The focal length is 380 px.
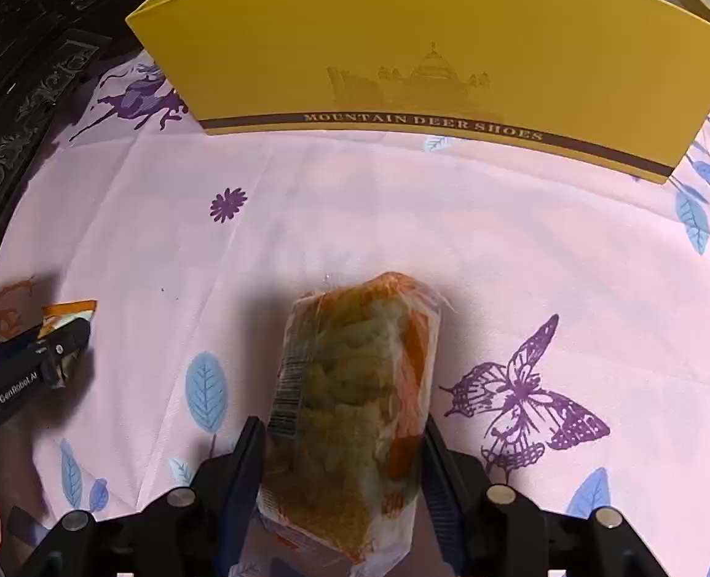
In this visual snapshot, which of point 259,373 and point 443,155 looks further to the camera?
point 443,155

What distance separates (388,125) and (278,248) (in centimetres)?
10.1

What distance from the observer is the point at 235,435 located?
0.16 m

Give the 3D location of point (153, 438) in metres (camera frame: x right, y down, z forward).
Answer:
(-0.108, 0.078, 0.171)

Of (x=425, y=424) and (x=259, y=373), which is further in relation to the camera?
(x=259, y=373)

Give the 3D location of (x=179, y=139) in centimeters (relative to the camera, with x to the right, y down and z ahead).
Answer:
(-14.0, -12.6, 26.9)

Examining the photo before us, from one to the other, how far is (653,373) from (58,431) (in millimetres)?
354

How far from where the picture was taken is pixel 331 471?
0.305ft

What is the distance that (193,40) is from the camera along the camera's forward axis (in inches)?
6.72

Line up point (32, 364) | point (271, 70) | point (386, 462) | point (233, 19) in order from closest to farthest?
point (386, 462)
point (32, 364)
point (233, 19)
point (271, 70)

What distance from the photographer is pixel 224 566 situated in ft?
0.19

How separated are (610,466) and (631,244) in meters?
0.12

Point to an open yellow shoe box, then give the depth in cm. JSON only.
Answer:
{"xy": [433, 62], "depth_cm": 16.2}

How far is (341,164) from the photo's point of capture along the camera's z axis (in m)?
0.22

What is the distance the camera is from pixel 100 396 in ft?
0.61

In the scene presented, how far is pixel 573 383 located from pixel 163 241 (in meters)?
0.25

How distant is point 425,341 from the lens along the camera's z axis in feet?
0.36

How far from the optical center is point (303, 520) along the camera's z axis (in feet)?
0.30
